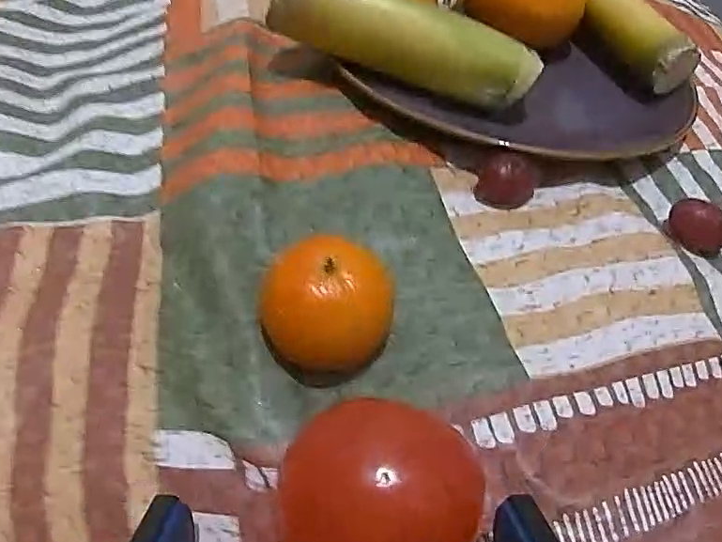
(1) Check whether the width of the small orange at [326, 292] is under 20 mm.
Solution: no
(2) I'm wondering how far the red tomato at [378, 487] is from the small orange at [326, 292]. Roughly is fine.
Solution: 59 mm
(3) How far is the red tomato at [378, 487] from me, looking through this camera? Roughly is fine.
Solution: 113 mm
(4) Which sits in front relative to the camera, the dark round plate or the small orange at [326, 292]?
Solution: the small orange
